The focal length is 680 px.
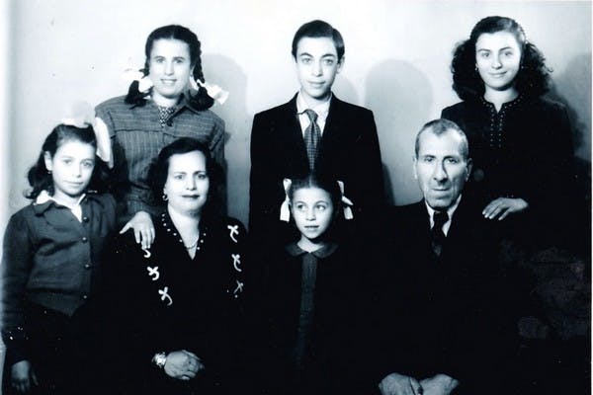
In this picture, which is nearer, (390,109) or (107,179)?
(107,179)

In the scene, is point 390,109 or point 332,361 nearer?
point 332,361

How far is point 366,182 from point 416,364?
0.43m

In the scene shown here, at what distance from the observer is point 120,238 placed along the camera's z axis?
53.8 inches

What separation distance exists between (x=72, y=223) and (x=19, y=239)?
4.2 inches

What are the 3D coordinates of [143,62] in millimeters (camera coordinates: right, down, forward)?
(-354, -312, 1569)

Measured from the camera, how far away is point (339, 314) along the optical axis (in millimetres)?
1349

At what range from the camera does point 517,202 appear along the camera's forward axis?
1455 millimetres

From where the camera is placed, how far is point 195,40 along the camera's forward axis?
1495 millimetres

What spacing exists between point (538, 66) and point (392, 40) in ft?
1.12

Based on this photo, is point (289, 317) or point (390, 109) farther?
point (390, 109)

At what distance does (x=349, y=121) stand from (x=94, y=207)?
589 mm

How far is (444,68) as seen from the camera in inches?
64.9

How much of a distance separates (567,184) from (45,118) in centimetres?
116

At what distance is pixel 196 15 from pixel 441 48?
593mm

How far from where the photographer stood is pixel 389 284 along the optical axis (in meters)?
1.38

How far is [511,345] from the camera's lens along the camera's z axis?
1.33m

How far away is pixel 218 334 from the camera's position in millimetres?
1354

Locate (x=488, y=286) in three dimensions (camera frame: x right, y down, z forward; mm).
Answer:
(384, 179, 1354)

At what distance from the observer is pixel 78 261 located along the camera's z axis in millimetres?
1358

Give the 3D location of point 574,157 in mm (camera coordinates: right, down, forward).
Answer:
(646, -93, 1574)
